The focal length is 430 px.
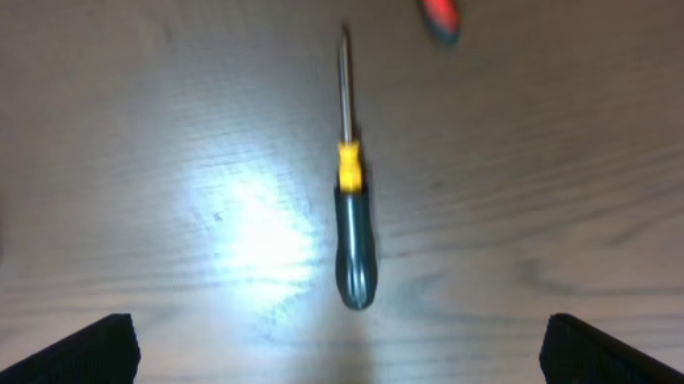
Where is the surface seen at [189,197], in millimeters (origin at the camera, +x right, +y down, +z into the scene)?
(-82, 3, 227)

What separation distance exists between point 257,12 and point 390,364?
234mm

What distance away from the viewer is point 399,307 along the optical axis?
0.877 feet

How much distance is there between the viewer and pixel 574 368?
8.3cm

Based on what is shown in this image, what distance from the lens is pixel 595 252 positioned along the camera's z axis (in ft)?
0.83

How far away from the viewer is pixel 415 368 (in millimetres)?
294

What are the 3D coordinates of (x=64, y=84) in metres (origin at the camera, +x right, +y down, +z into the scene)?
(-0.130, -0.051, 0.197)

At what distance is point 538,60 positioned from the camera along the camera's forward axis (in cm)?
19.9

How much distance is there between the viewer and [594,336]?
8.1cm

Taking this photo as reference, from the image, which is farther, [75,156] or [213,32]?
[75,156]

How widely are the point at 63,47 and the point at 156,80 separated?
4.2 cm

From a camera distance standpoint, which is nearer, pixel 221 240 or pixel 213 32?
pixel 213 32

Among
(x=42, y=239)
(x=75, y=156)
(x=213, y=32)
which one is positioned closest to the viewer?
(x=213, y=32)

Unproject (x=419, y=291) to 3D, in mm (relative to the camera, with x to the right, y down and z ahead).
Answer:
(48, 61, 262)

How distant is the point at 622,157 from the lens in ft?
0.73

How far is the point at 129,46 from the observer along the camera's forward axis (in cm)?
19.0

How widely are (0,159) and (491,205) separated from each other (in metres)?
0.26

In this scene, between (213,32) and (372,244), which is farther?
(372,244)

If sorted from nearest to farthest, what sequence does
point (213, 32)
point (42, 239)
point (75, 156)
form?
point (213, 32) < point (75, 156) < point (42, 239)

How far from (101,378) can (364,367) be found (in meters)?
0.24

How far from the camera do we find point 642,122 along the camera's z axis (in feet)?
0.70

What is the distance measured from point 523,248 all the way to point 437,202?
62 millimetres

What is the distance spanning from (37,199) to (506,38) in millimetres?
251
